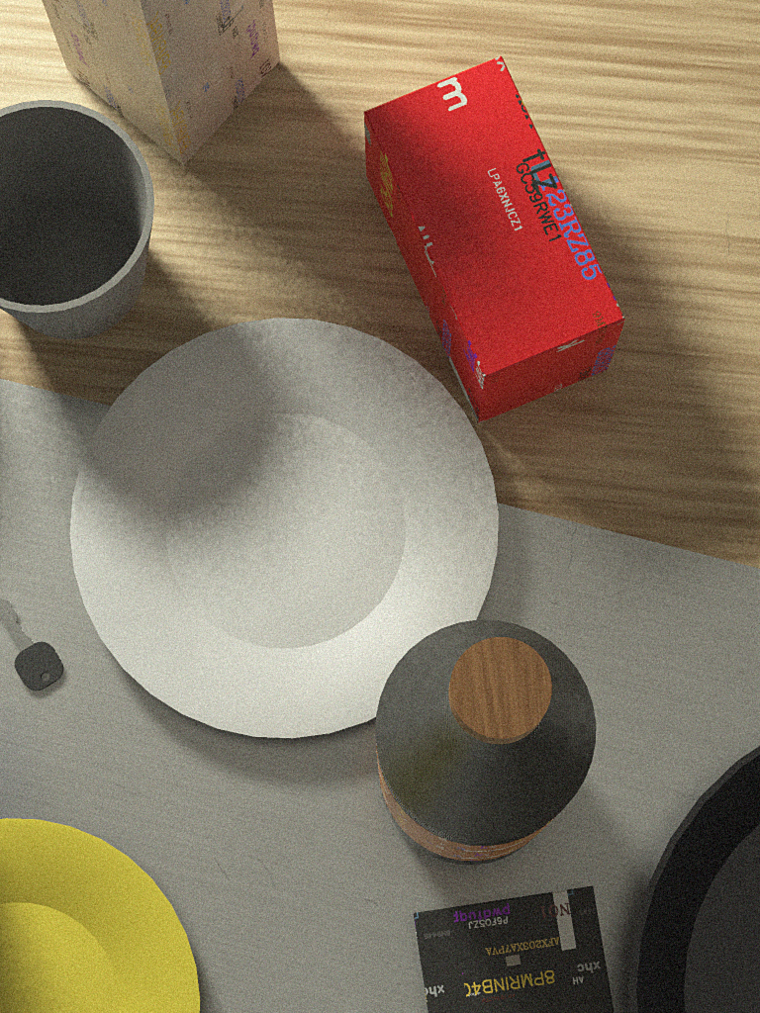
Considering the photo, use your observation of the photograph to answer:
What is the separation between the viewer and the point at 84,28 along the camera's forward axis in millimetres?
931

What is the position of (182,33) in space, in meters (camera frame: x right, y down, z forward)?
(-0.079, -0.189, 0.894)

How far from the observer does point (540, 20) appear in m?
1.021

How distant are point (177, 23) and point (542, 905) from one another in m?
0.384

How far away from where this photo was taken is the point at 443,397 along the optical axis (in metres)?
0.968

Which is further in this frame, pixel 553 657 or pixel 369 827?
pixel 369 827

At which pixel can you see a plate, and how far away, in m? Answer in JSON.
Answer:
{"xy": [280, 524], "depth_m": 0.970}

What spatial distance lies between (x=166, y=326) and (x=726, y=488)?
0.257 metres

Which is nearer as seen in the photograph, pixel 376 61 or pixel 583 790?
pixel 583 790

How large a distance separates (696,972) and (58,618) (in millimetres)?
309

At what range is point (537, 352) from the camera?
90.8cm

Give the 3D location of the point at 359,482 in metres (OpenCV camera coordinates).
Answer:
(-0.009, -0.011, 0.973)

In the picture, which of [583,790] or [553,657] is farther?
[583,790]

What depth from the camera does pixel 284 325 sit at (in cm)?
97.5

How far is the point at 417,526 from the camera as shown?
3.172ft

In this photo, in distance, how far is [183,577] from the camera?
3.167 ft

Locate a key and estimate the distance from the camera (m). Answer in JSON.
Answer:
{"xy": [31, 653], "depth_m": 0.960}

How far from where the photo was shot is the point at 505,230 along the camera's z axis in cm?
91.8

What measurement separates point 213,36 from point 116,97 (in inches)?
3.29
